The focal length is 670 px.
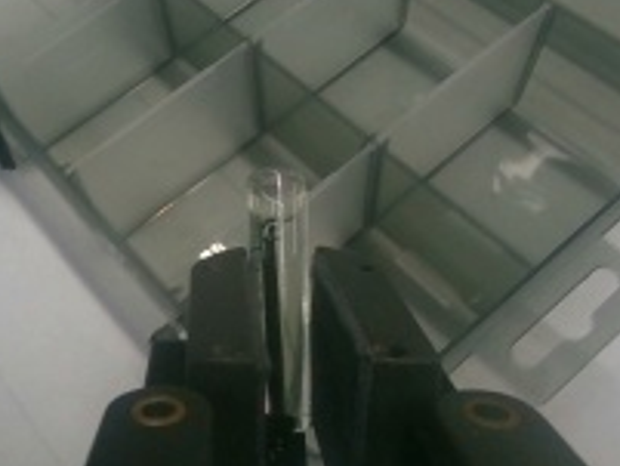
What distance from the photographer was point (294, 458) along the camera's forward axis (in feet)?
0.291

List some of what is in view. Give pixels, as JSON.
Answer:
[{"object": "small clear tube", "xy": [276, 291]}]

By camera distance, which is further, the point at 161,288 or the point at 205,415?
the point at 161,288

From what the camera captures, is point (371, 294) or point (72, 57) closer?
point (371, 294)

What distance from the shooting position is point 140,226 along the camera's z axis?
0.206 metres

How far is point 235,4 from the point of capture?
0.248 meters

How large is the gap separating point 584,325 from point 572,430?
0.037 meters

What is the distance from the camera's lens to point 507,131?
220mm

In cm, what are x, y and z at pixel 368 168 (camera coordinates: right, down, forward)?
(1.4, -1.6, 17.5)

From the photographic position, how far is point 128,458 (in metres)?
0.061

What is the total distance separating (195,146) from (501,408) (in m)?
0.144

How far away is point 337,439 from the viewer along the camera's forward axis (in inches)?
3.26

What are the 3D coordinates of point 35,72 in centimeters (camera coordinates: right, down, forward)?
(-8.4, -4.9, 19.9)

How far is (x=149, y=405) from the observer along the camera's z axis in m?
0.071

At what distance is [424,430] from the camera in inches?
2.92

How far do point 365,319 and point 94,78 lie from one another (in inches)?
6.58

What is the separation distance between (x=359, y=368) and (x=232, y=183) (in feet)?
0.470

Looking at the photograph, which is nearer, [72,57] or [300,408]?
[300,408]
